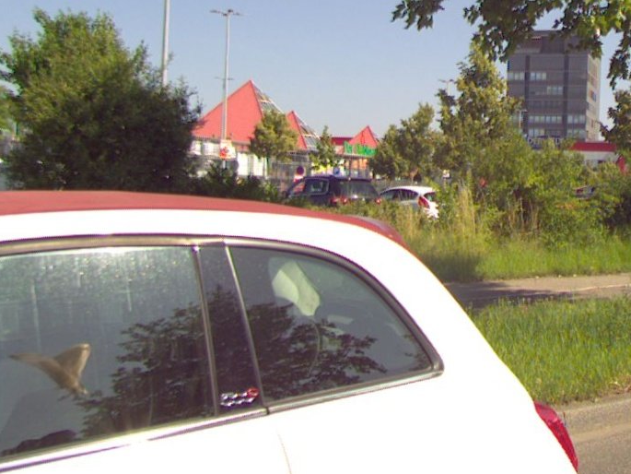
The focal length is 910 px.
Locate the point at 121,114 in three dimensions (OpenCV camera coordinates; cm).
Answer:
(-290, -180, 1441)

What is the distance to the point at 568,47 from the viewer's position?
11.7m

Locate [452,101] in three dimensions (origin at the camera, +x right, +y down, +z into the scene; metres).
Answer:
(4.36, -4.11, 28.42)

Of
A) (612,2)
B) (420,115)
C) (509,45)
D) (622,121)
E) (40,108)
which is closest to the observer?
(612,2)

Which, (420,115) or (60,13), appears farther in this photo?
(420,115)

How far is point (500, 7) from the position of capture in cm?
1129

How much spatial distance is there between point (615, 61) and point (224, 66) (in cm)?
5060

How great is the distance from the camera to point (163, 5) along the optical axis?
33.5 metres

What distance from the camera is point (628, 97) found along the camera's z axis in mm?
31694

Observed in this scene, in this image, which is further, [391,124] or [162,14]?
[391,124]

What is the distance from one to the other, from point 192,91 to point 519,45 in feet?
17.5

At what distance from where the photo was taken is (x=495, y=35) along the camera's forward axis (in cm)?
1133

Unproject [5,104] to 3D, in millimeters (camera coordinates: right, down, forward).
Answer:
(-4781, -2012, 15089)

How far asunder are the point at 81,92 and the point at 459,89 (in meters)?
15.2

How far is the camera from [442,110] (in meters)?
27.5

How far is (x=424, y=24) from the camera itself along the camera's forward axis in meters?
8.49

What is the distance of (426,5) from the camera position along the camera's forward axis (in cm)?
838

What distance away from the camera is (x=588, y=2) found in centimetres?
709

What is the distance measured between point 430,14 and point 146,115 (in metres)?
7.09

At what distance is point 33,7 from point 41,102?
22.0m

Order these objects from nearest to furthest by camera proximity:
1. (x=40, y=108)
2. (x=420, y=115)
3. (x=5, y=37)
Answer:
(x=40, y=108) → (x=5, y=37) → (x=420, y=115)

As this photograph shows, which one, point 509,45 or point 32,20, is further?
point 32,20

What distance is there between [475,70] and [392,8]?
783 inches
